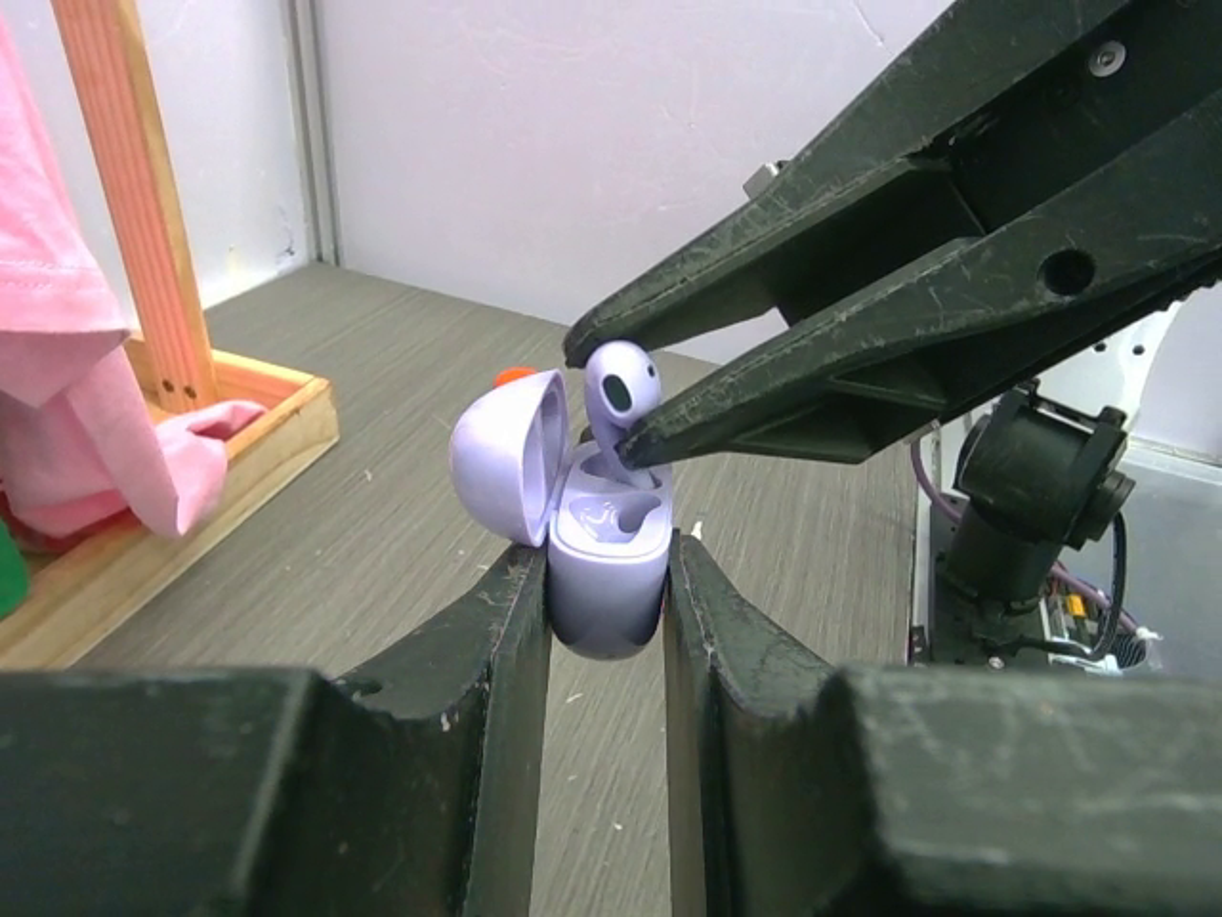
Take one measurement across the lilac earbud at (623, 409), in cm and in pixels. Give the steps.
Physical size ≈ 2.6 cm
Edge pixels: (623, 342), (623, 482)
Apparent size = 482 - 342 = 140 px
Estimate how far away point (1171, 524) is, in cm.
61.4
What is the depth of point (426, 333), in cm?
76.4
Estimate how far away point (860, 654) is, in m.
0.460
